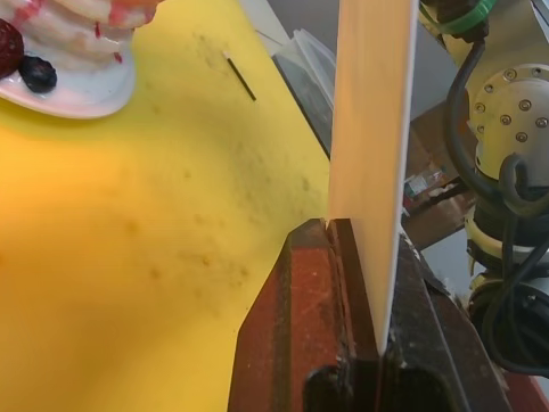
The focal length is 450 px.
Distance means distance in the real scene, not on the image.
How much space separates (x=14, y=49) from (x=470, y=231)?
270 millimetres

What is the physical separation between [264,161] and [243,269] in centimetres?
12.1

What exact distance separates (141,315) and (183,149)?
114 millimetres

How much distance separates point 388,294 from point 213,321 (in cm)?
15.9

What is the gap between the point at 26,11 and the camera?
167mm

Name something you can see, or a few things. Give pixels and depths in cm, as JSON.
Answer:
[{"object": "short dark stick", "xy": [242, 80], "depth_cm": 39.2}]

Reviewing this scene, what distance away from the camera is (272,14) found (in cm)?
73.9

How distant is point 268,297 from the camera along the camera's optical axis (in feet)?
0.225

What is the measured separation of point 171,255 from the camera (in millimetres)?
208

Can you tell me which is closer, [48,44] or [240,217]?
[48,44]

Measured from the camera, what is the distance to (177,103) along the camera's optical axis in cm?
28.4

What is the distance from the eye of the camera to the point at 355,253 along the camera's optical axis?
0.238ft

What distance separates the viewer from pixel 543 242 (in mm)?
261

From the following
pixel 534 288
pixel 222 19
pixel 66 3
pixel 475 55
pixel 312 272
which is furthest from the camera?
pixel 222 19

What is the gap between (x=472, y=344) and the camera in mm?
64

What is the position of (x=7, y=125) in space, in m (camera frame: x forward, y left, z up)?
(0.174, 0.100, 0.030)

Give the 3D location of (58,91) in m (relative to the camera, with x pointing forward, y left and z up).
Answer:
(0.188, 0.088, 0.047)

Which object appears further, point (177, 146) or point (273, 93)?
point (273, 93)
